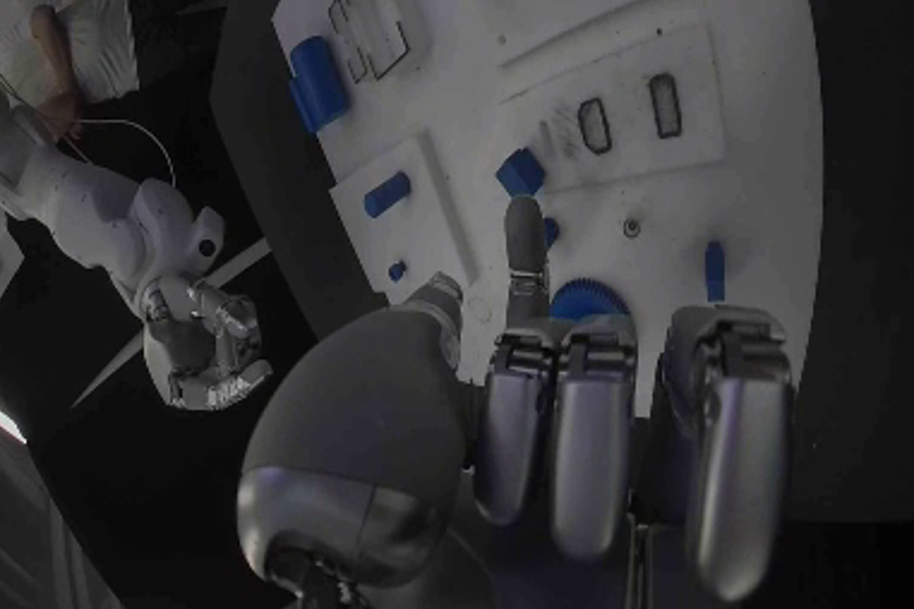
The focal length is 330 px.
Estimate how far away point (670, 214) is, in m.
0.156
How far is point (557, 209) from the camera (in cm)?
20.1
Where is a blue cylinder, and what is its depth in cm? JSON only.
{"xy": [315, 87], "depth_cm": 23.8}
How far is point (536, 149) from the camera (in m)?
0.180
